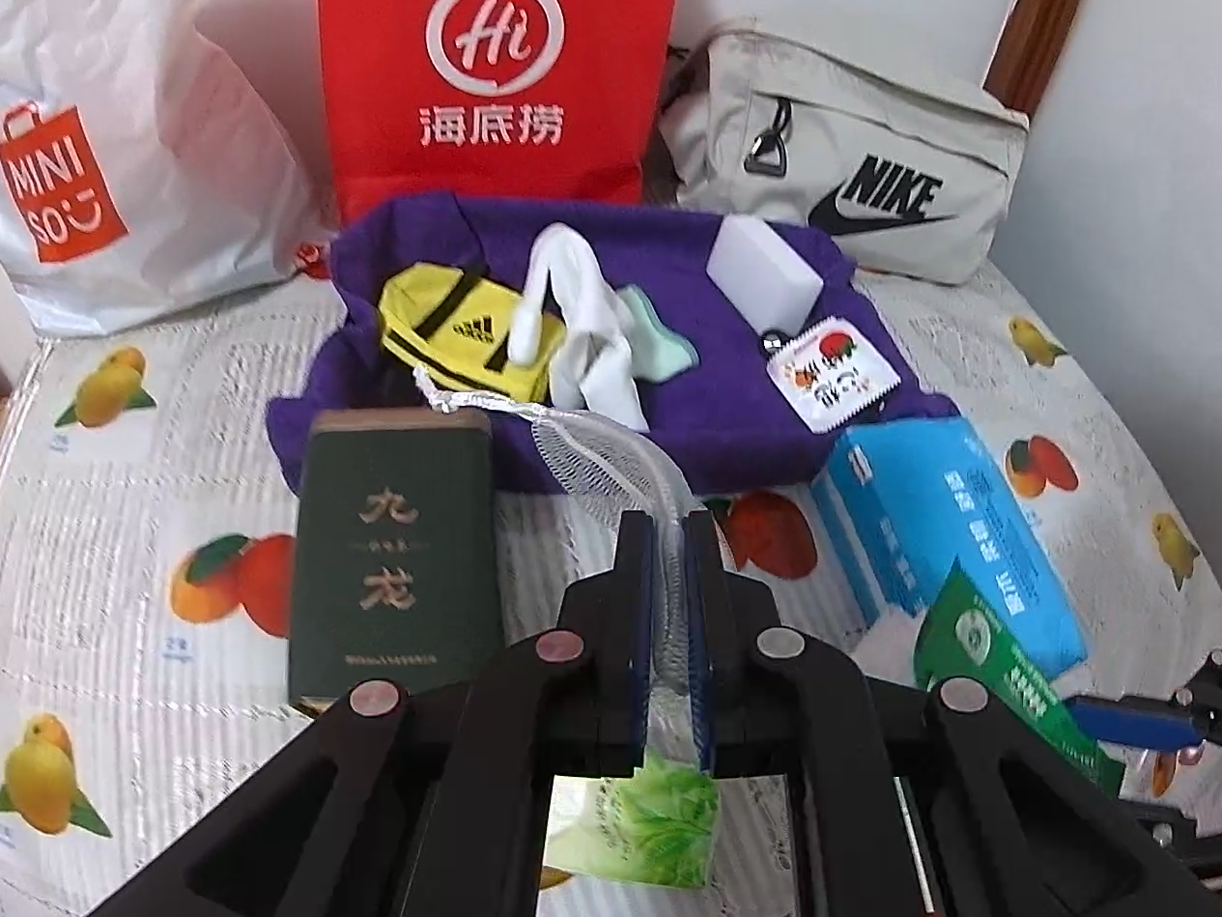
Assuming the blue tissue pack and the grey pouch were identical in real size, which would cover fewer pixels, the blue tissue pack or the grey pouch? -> The grey pouch
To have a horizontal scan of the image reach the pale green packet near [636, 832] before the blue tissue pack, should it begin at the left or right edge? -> Left
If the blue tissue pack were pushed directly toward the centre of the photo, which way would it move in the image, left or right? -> Left
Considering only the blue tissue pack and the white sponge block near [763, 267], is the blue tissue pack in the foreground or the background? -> The foreground
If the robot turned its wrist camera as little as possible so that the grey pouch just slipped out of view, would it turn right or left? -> Left
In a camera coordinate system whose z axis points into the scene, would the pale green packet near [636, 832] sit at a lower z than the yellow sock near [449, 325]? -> Yes
